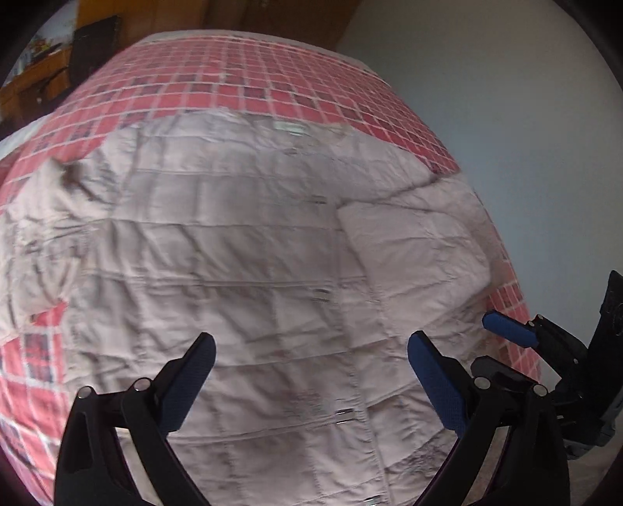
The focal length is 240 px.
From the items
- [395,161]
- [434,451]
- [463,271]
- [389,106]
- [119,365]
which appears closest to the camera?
[119,365]

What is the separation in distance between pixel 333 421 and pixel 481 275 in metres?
0.289

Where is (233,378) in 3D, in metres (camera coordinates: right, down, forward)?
(-0.054, 0.078, 0.145)

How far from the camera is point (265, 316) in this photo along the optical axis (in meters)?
0.175

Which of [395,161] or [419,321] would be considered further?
[395,161]

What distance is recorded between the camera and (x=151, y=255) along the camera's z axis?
15.7cm

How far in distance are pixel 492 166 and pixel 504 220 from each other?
0.225m

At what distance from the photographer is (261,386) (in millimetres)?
150

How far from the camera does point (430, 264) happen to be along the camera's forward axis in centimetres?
26.6

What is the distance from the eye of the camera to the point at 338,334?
0.190 metres

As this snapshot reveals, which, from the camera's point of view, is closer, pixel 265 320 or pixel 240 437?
pixel 240 437

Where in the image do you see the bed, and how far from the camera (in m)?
(273, 78), 0.381 m

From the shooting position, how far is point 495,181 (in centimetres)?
69.7

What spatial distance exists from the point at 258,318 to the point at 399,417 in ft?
0.494

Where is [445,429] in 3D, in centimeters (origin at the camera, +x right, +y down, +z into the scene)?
(13.9, 17.1, 17.6)

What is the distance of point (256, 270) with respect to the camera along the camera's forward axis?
0.189 meters

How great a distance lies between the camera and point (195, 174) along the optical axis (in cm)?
20.5

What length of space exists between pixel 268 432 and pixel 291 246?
15.4 cm
